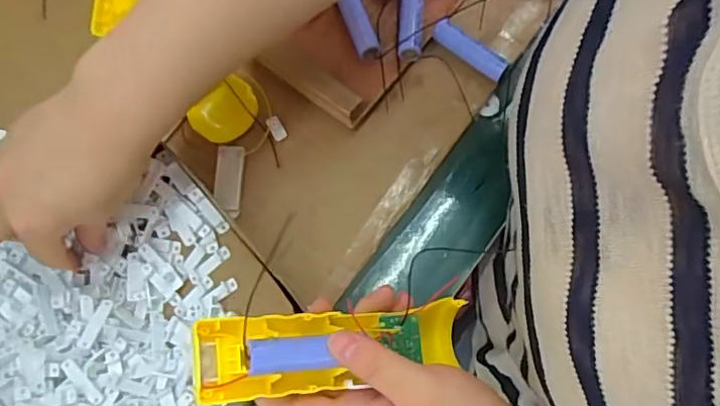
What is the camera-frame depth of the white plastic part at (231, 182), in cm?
43.8
